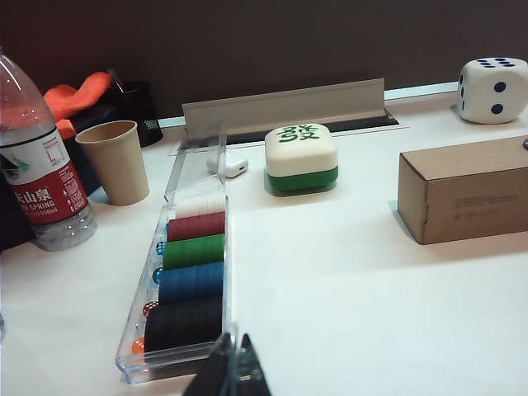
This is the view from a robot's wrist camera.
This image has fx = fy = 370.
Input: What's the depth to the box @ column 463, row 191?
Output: 32.5 centimeters
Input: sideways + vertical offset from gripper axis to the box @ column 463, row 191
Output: Right by 17.3 centimeters; down by 7.3 centimeters
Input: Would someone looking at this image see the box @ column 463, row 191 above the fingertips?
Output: Yes
